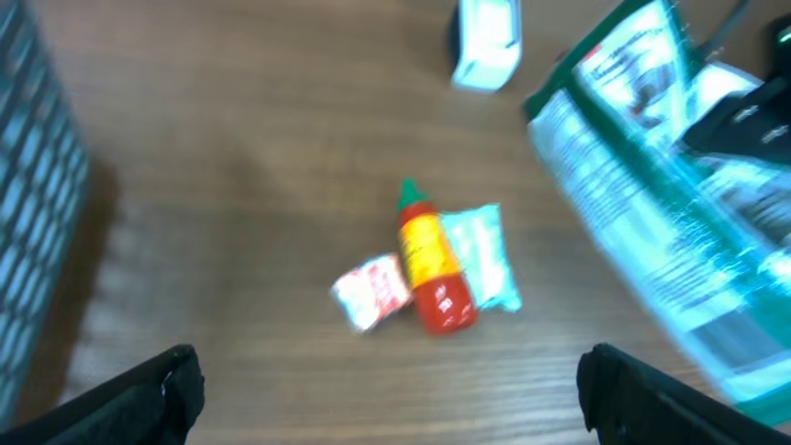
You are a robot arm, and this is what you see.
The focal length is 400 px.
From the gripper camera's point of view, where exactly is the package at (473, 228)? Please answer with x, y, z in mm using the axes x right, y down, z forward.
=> [90, 5, 461]
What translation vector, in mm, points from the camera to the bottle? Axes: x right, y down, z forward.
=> [44, 66, 393]
